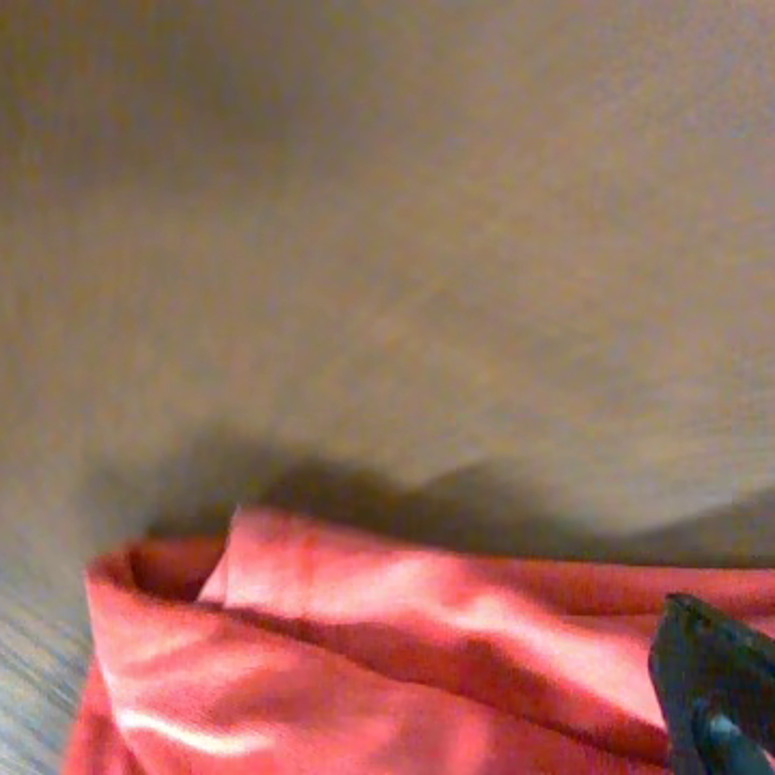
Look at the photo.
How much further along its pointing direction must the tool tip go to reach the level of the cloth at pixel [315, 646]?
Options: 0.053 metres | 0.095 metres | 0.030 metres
0.053 metres
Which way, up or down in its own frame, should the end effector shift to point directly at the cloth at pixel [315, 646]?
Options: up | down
down
